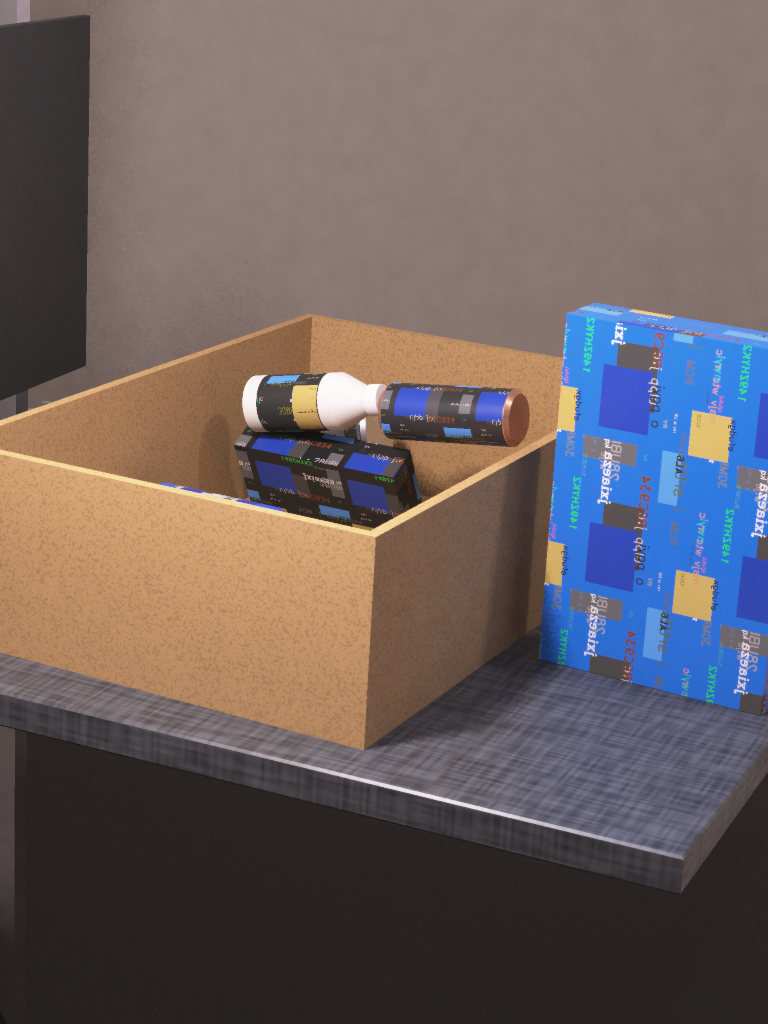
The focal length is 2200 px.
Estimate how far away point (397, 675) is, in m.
1.693
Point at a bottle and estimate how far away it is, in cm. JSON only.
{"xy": [308, 402], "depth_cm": 206.0}
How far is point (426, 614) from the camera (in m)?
1.720
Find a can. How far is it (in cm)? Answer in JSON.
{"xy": [454, 414], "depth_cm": 200.2}
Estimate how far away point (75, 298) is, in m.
2.155
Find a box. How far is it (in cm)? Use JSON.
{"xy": [328, 476], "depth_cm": 209.0}
